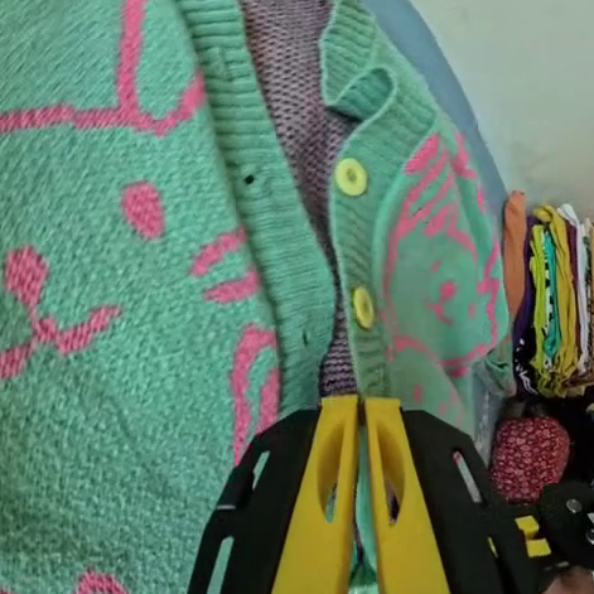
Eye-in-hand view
Of the pair point (524, 126) and point (225, 109), the one farther out is point (524, 126).
From the viewpoint of this photo, point (267, 382) is 7.3 inches away.
The picture puts point (141, 377) at a depth of 5.9 inches.
The camera is separated from point (232, 266) by 6.8 inches.
